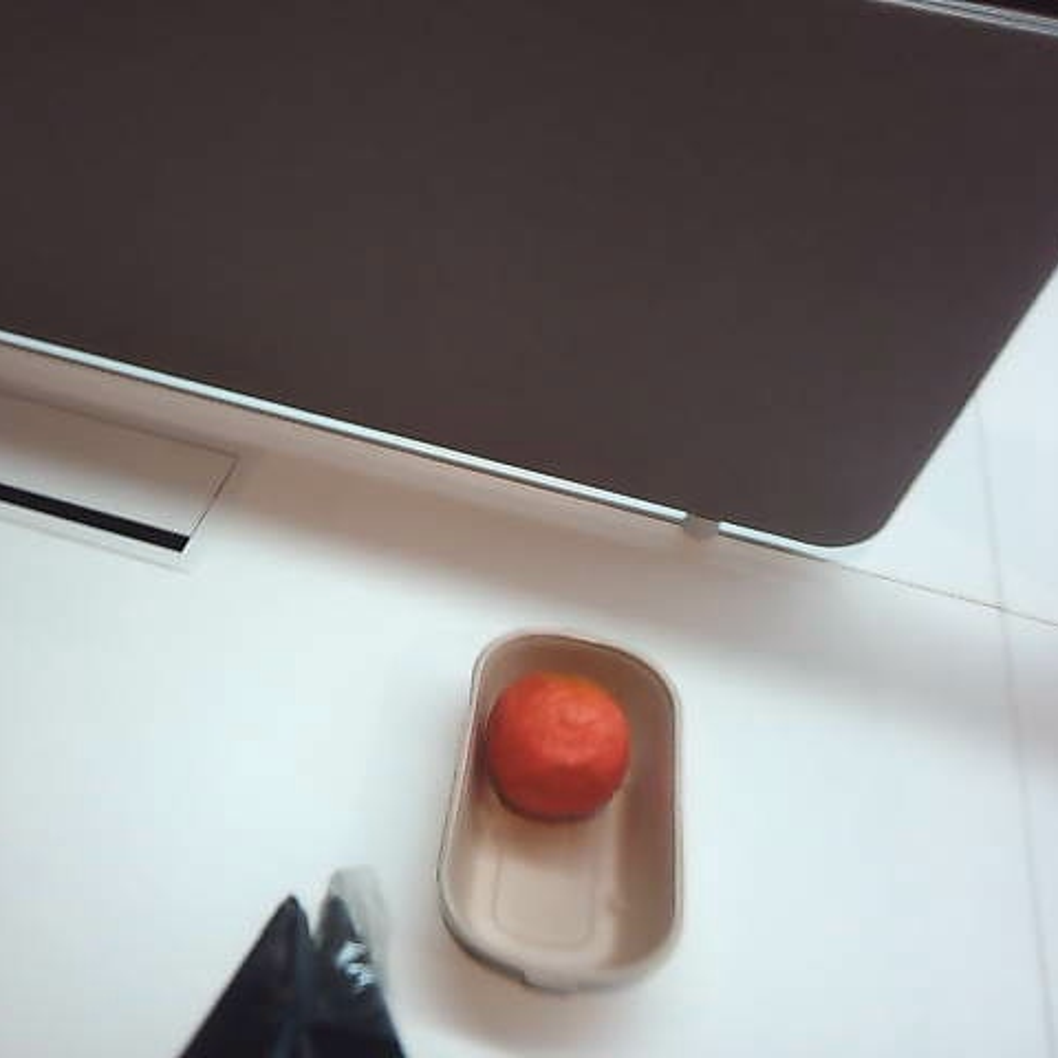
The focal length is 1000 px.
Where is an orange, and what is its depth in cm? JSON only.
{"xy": [556, 732], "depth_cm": 46.8}
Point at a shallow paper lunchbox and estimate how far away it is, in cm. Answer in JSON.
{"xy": [569, 904], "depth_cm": 49.1}
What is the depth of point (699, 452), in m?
0.581
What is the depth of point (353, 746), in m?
0.535
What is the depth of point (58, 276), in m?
0.594
